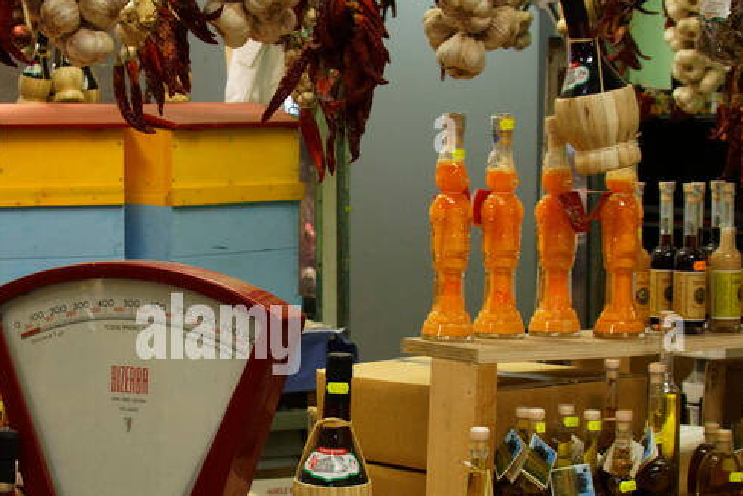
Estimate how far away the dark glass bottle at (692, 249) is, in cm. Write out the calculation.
Edges: (690, 182), (690, 332)
Real size ≈ 28.4 cm
Size in pixels = 332 - 182 = 150 px
Focal length ≈ 1710 px
Distance = focal length · real size / size in pixels = 1710 · 28.4 / 150 = 323.8 cm
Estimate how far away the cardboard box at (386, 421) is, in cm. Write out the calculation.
Edges: (401, 356), (401, 468)
Real size ≈ 20.9 cm
Size in pixels = 468 - 356 = 112 px
Distance = focal length · real size / size in pixels = 1710 · 20.9 / 112 = 319.1 cm
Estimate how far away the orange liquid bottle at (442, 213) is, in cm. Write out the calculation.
Edges: (447, 114), (445, 338)
Real size ≈ 39.0 cm
Size in pixels = √((447 - 445)² + (338 - 114)²) = 224 px
Distance = focal length · real size / size in pixels = 1710 · 39.0 / 224 = 297.7 cm
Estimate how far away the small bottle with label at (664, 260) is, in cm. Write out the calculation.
Edges: (666, 180), (659, 324)
Real size ≈ 28.7 cm
Size in pixels = √((666 - 659)² + (324 - 180)²) = 144 px
Distance = focal length · real size / size in pixels = 1710 · 28.7 / 144 = 340.8 cm
